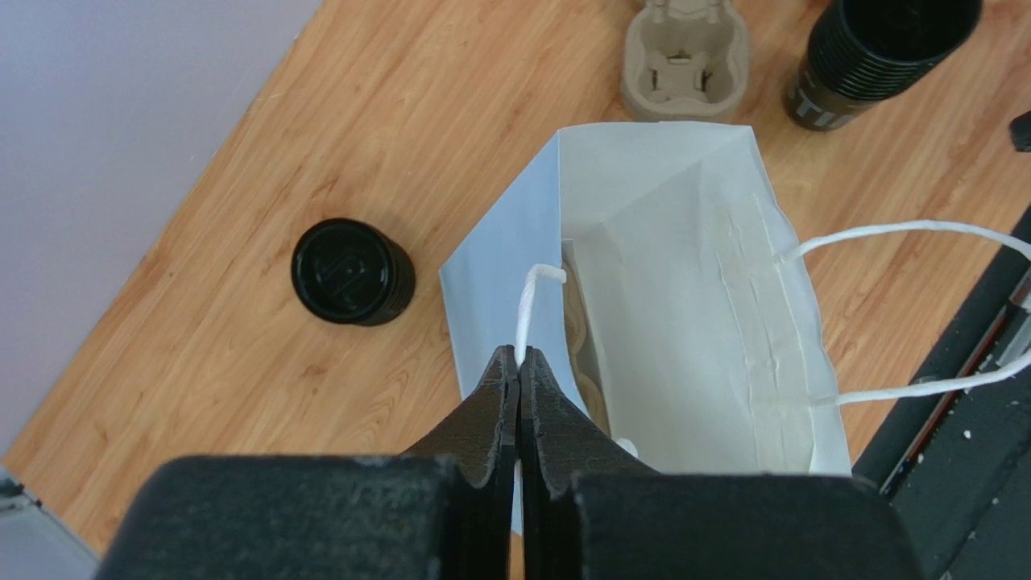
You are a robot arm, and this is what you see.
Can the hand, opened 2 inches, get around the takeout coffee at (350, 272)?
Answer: No.
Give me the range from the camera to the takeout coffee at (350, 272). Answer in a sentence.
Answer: The picture puts the takeout coffee at (350, 272) at a depth of 18.0 inches.
